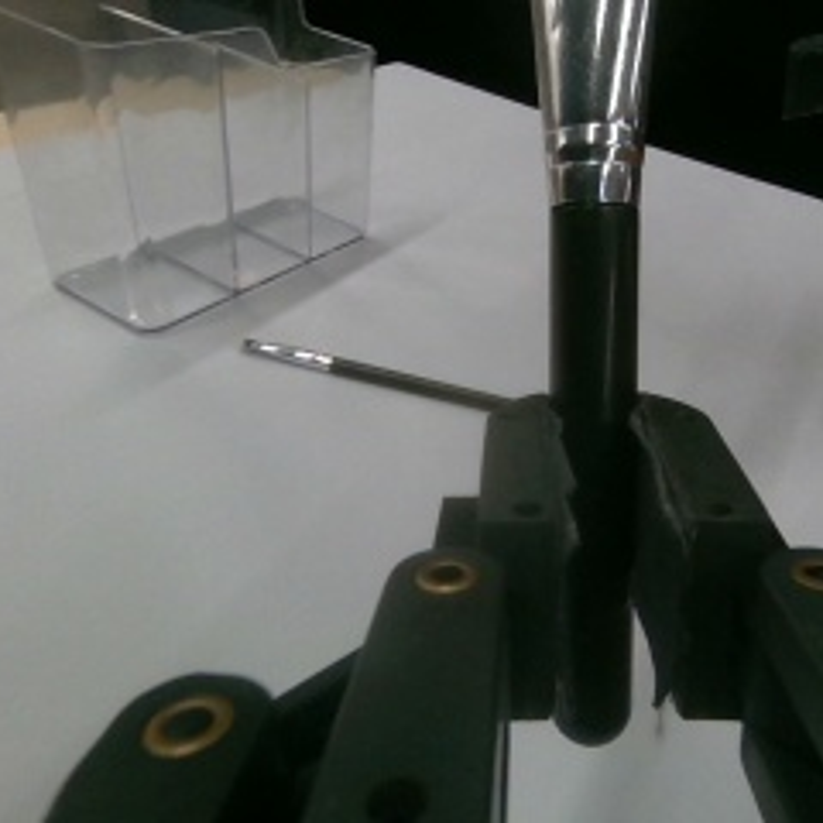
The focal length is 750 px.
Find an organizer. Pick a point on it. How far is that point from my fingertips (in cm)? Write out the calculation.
Where the fingertips would meet: pixel (590, 454), depth ≈ 11.2 cm
Organizer: pixel (190, 132), depth ≈ 24.1 cm
Forward = object depth − fingertip depth = 24.1 − 11.2 = 12.9 cm
Right of the fingertips ≈ -11.8 cm
Down from the fingertips ≈ -9.8 cm
Total distance = √(forward² + right² + down²) = √(12.9² + (-11.8)² + (-9.8)²) = 20.0 cm
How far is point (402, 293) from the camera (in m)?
0.316
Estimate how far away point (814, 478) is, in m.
0.265
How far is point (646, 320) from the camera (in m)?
0.332
